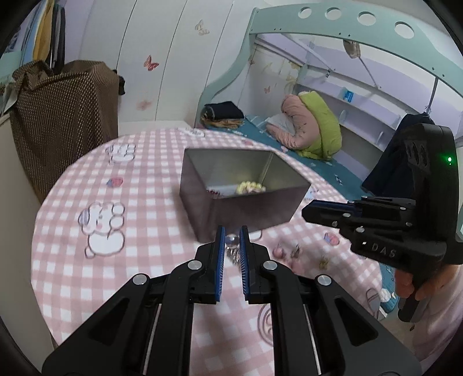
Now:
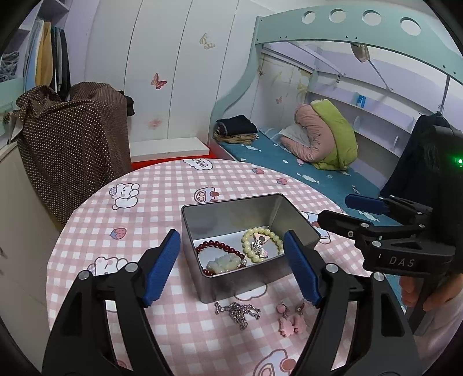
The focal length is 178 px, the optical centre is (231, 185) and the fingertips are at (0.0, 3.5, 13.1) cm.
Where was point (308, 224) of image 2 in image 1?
[298, 174]
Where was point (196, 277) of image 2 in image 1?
[195, 217]
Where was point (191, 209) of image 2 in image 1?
[194, 152]
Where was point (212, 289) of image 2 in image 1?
[216, 220]
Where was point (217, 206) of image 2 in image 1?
[217, 153]
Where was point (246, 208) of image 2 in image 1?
[240, 161]
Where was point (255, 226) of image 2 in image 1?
[247, 180]
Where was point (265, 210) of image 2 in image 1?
[257, 168]
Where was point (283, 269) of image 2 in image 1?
[276, 218]
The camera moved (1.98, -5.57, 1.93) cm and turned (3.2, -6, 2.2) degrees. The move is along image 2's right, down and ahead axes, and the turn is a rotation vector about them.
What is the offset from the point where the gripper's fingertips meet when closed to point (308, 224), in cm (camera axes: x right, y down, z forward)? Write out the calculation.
In image 1: (298, 174)
Lens distortion: too large to triangulate
Depth by eye ≈ 20.2 cm
Right of the camera ≈ 9.6 cm
Down from the camera ≈ 4.8 cm
From the fingertips = (right, down, depth) − fingertips = (9.6, 4.8, 20.2) − (0.0, 3.5, 13.1) = (9.6, 1.3, 7.1) cm
Is that point where the fingertips would close? no
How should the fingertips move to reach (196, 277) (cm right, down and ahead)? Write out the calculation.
In image 1: (195, 217)
Lens distortion: too large to triangulate
Depth by eye ≈ 15.5 cm
Right of the camera ≈ -3.4 cm
Down from the camera ≈ 8.9 cm
From the fingertips = (right, down, depth) − fingertips = (-3.4, 8.9, 15.5) − (0.0, 3.5, 13.1) = (-3.4, 5.4, 2.4) cm
Is that point where the fingertips would close? no
